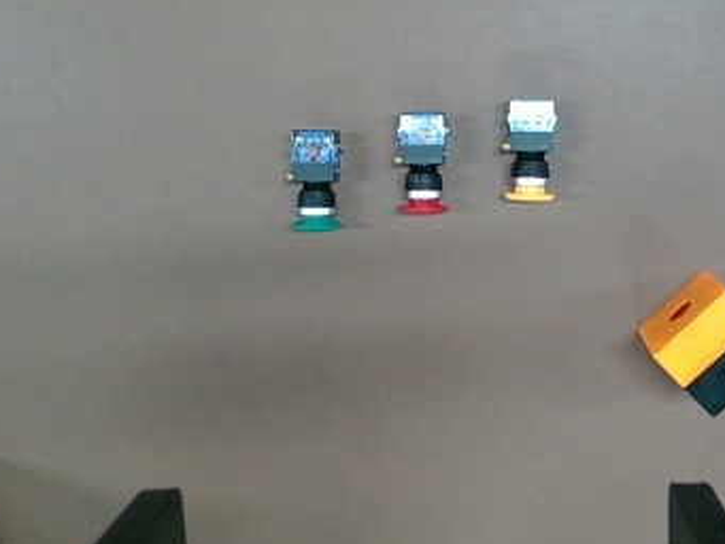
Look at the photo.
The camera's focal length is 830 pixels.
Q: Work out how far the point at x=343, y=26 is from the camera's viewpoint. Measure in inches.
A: 25.3 in
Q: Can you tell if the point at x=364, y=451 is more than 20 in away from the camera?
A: Yes
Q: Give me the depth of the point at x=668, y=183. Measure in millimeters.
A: 622 mm
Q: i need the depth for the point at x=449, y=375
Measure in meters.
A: 0.686 m
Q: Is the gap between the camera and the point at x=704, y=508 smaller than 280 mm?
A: Yes
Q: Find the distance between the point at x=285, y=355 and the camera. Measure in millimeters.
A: 706 mm
